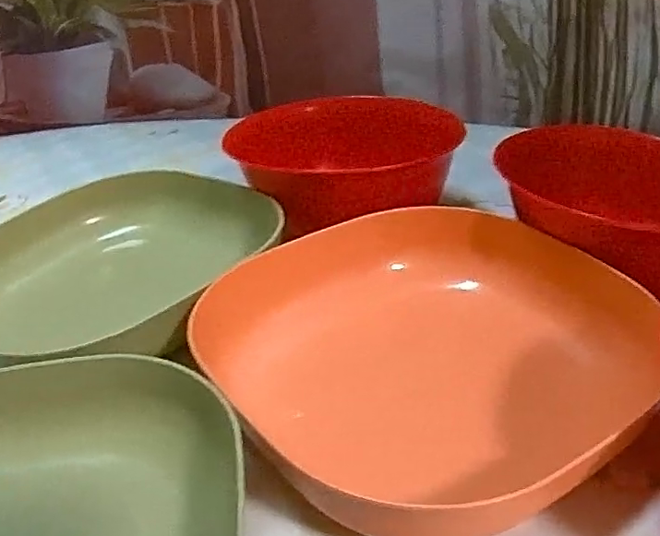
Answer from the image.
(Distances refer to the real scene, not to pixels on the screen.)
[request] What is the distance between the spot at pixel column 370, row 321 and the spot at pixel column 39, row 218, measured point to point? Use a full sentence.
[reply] Going straight from the spot at pixel column 370, row 321 to the spot at pixel column 39, row 218 covers 18 centimeters.
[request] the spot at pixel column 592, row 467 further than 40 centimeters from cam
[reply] No
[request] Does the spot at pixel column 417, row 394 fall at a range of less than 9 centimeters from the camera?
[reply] No
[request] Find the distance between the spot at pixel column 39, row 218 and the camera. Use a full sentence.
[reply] The spot at pixel column 39, row 218 appears at a camera distance of 33 centimeters.
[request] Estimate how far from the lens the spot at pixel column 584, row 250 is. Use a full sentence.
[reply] Relative to the camera, the spot at pixel column 584, row 250 sits at a depth of 25 centimeters.
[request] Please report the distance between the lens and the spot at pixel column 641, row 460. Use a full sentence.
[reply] The spot at pixel column 641, row 460 is at a depth of 20 centimeters.
